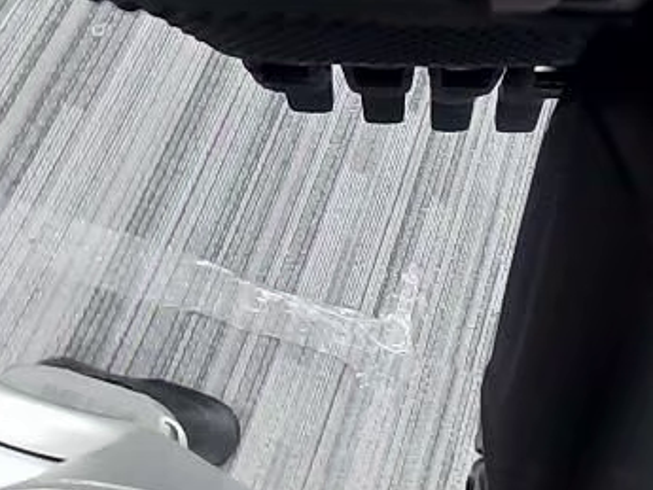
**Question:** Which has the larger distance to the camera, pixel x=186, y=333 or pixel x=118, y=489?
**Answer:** pixel x=186, y=333

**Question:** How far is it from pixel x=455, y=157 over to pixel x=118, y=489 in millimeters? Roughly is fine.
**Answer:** 542 millimetres

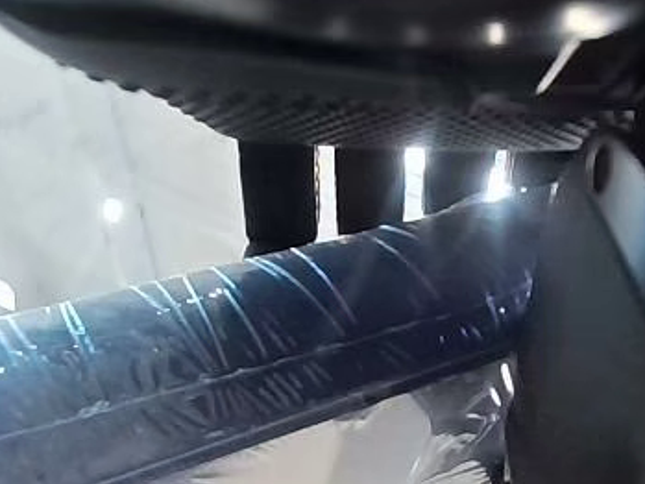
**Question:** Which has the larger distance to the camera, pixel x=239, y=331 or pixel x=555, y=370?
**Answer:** pixel x=239, y=331

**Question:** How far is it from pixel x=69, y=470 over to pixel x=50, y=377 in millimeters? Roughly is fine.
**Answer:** 12 millimetres

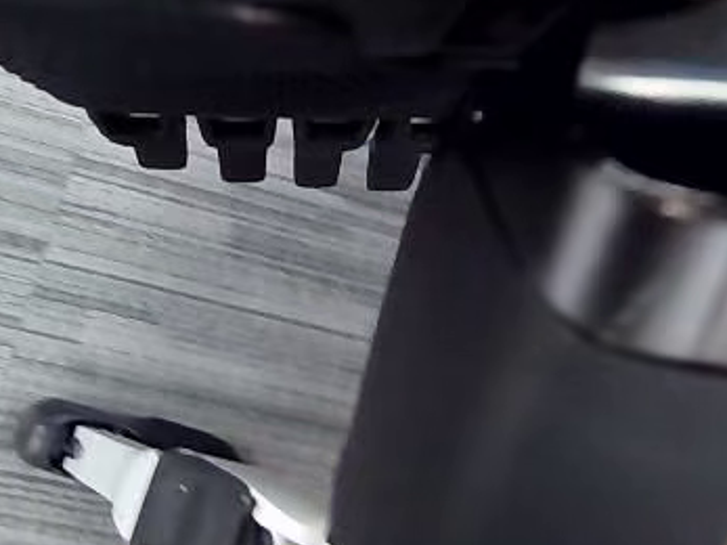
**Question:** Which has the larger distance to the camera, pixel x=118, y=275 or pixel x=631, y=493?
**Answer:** pixel x=118, y=275

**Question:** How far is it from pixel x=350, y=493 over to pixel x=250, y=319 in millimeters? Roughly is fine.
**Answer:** 502 millimetres

